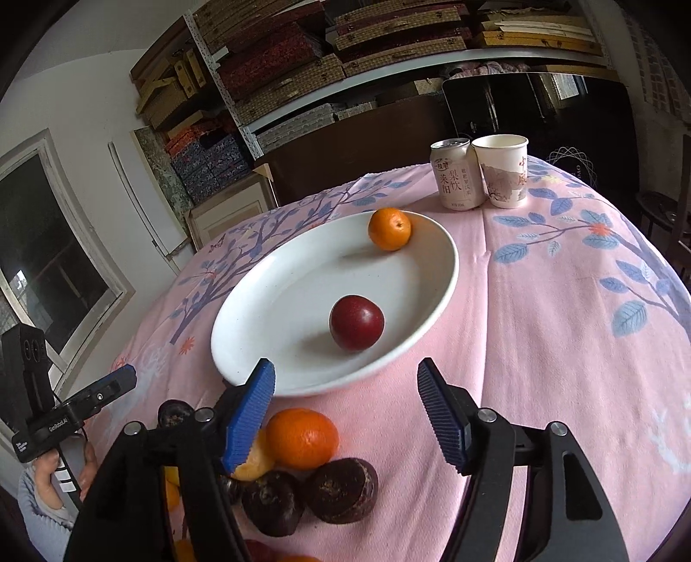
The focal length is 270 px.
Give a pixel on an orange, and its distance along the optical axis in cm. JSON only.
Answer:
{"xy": [389, 228], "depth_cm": 27.3}

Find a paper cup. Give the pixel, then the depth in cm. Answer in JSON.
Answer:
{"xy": [503, 170], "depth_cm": 24.5}

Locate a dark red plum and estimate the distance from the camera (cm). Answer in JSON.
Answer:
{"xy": [356, 322], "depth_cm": 18.1}

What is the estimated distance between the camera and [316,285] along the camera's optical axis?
301mm

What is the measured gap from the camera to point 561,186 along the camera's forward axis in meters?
0.253

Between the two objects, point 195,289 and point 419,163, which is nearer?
point 195,289

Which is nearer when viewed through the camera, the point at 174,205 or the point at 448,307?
the point at 448,307

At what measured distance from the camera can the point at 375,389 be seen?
0.592ft

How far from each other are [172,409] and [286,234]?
377mm

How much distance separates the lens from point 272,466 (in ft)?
0.480

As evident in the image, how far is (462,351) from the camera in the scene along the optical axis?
0.569ft

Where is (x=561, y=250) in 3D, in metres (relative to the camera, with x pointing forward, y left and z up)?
(0.187, -0.200, 0.042)

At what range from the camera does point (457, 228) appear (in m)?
0.291

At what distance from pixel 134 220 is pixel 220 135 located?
727mm

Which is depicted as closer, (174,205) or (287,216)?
(287,216)

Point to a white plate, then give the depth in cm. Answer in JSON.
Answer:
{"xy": [294, 302], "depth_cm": 29.3}

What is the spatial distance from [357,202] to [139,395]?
19.26 inches

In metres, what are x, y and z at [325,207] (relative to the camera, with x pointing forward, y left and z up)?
(0.497, 0.042, 0.170)

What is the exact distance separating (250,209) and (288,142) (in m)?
0.388

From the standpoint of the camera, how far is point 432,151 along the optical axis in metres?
0.299

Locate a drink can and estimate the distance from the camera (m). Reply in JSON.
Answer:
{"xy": [457, 174], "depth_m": 0.286}

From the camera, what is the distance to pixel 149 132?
1069 mm
